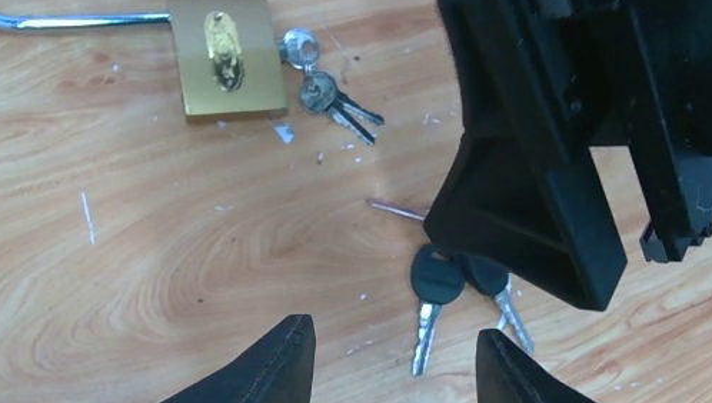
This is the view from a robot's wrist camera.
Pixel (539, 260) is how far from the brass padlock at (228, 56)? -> 6.6 inches
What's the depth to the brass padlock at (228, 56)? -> 11.2 inches
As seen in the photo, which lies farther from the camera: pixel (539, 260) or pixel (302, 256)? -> pixel (302, 256)
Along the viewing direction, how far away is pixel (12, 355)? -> 9.7 inches
